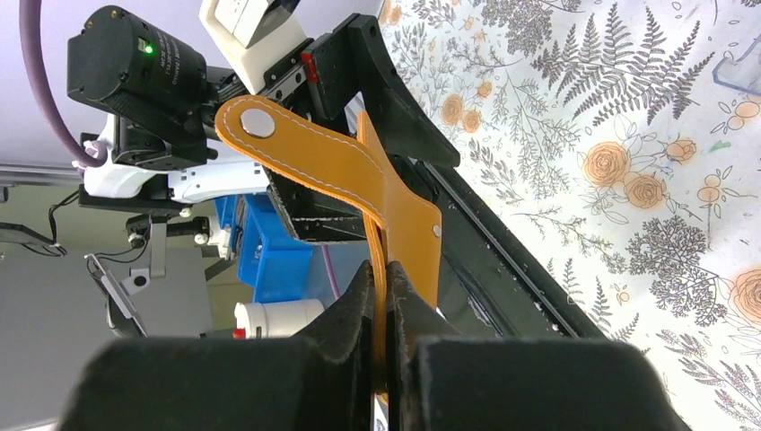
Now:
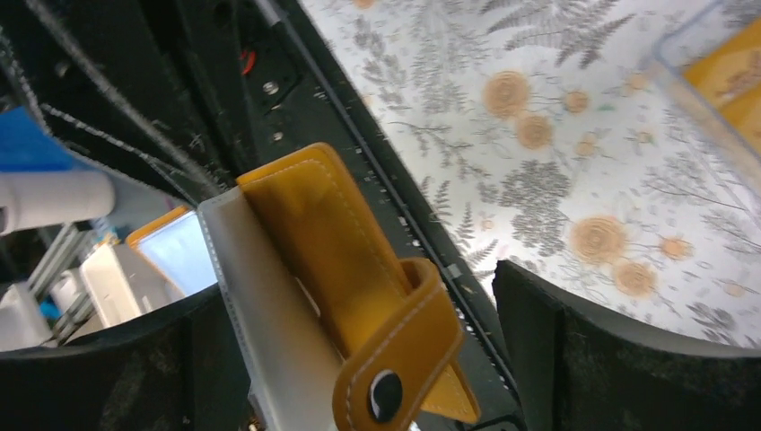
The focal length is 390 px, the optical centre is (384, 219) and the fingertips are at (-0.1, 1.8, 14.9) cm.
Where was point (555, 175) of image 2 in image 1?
[684, 229]
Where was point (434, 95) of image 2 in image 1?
[541, 183]
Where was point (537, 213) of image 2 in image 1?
[676, 275]
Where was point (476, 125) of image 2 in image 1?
[584, 199]
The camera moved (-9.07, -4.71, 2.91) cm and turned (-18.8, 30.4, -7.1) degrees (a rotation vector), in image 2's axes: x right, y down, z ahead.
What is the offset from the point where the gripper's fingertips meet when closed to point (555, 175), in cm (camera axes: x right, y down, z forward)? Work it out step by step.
Match in image 1: (684, 229)
Lens distortion: small
With the camera's turn undone = (684, 229) rotated by (18.8, -30.4, 7.1) degrees = (441, 126)
Parallax in x = 441 - 555 = -114 px
Pixels from centre = 441 - 384 = 57 px
Depth = (focal length * move right - pixels from centre * move ahead) / parallax = (390 * (-9.07) - 57 * 2.91) / (-114) = (-3537.3 - 165.87) / (-114) = -3703.17 / (-114) = 32.5 cm
Right of the camera ≈ 14.4 cm
Down from the camera ≈ -3.7 cm
From the fingertips = (right, down, depth) - fingertips = (14.4, -3.7, 32.5) - (-0.1, 1.8, 14.9) = (14.5, -5.5, 17.6) cm
Between the fingers? no
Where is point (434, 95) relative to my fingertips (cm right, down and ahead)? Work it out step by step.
Match in image 1: (541, 183)
Lens distortion: small
With the camera's turn undone = (541, 183) rotated by (18.8, -30.4, 7.1) degrees = (340, 57)
Parallax in x = 340 - 434 = -94 px
Pixels from centre = 340 - 384 = -44 px
Depth = (focal length * move right - pixels from centre * move ahead) / parallax = (390 * (-9.07) - (-44) * 2.91) / (-94) = (-3537.3 - (-128.04)) / (-94) = -3409.26 / (-94) = 36.3 cm
Right of the camera = (x - centre x) * depth / focal length = (434 - 384) * 36.3 / 390 = 4.7 cm
Down from the camera = (y - centre y) * depth / focal length = (95 - 219) * 36.3 / 390 = -11.5 cm
From the fingertips = (right, down, depth) - fingertips = (4.7, -11.5, 36.3) - (-0.1, 1.8, 14.9) = (4.8, -13.3, 21.4) cm
Between the fingers? no
